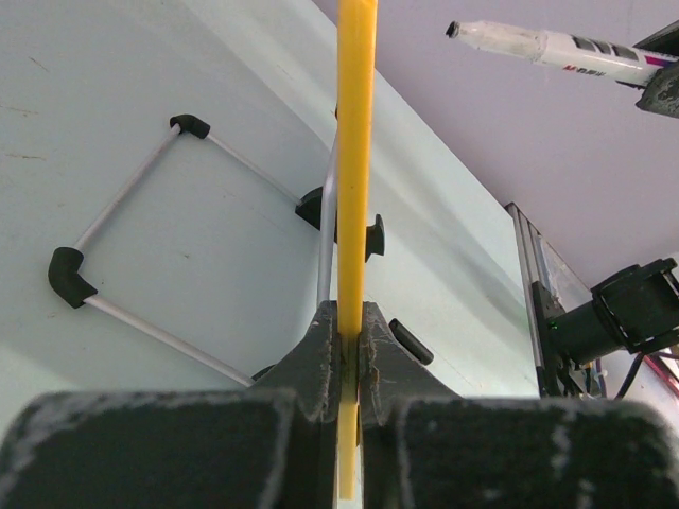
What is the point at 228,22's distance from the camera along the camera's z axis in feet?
1.405

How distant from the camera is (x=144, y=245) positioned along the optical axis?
9.13 inches

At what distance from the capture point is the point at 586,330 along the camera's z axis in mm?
510

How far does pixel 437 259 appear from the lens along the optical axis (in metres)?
0.464

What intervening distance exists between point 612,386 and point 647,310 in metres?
0.184

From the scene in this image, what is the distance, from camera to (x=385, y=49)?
68.8 centimetres

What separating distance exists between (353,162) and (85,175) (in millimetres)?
189

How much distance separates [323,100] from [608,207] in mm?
550

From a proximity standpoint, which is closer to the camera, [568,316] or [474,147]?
[568,316]

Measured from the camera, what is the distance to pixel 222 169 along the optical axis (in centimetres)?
30.6

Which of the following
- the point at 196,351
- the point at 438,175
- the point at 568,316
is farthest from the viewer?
the point at 438,175

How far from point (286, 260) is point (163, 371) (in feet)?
0.384

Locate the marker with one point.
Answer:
(553, 48)

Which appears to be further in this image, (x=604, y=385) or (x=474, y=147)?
(x=474, y=147)

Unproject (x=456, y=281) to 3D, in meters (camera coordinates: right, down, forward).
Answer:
(0.121, 0.028, 0.464)

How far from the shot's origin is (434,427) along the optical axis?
0.033 meters

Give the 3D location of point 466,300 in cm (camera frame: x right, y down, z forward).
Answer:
(12.8, 4.6, 45.5)

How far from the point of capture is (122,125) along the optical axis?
26.6 centimetres
